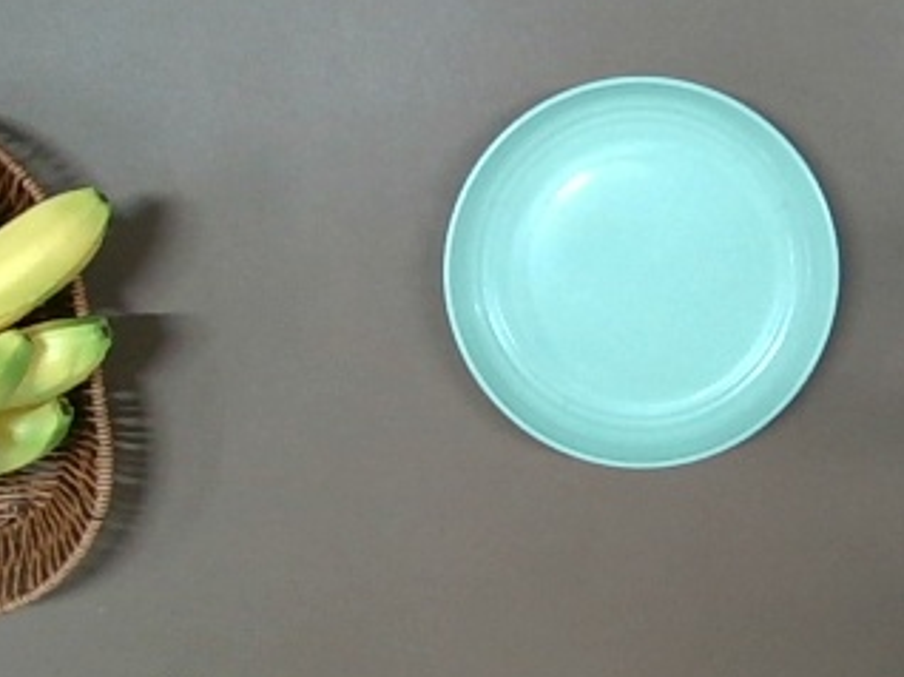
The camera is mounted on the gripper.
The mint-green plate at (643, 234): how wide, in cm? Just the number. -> 19.8
